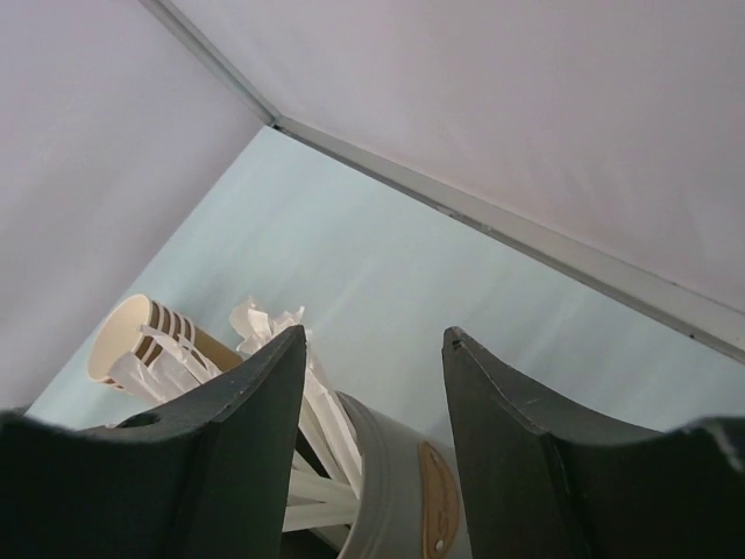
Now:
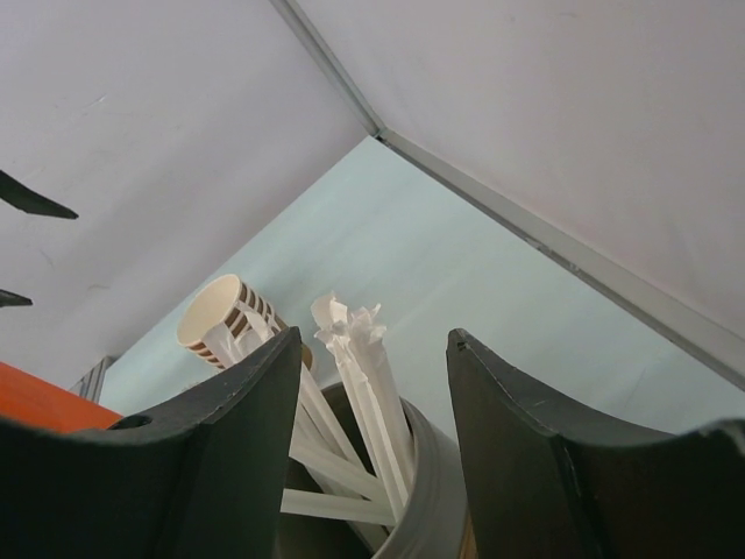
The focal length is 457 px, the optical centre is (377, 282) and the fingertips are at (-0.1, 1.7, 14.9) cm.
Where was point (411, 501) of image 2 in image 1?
[363, 496]
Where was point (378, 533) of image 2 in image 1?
[342, 532]
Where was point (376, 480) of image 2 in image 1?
[330, 481]
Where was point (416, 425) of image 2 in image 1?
[356, 418]
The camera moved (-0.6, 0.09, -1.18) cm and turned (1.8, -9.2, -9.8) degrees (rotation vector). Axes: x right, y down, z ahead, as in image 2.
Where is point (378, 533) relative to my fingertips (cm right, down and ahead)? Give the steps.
In image 1: (342, 532)
Lens distortion: small, but the parallax is too slight for a reliable depth
Depth ≈ 27.5 cm
Right of the camera ≈ 0.1 cm
Down from the camera ≈ 15.3 cm
From the fingertips = (right, down, depth) - fingertips = (0.1, 15.3, 27.5) - (-0.1, 1.7, 14.9) = (0.2, 13.6, 12.6) cm
Between the fingers? no
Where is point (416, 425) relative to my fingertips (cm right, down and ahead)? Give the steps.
In image 1: (356, 418)
Lens distortion: small, but the parallax is too slight for a reliable depth
Depth ≈ 21.0 cm
Right of the camera = (x - centre x) × depth / focal length = (416 - 377) × 21.0 / 457 = 1.8 cm
Down from the camera = (y - centre y) × depth / focal length = (425 - 282) × 21.0 / 457 = 6.6 cm
From the fingertips = (right, down, depth) - fingertips = (1.8, 6.6, 21.0) - (-0.1, 1.7, 14.9) = (1.9, 4.9, 6.1) cm
Between the fingers? no
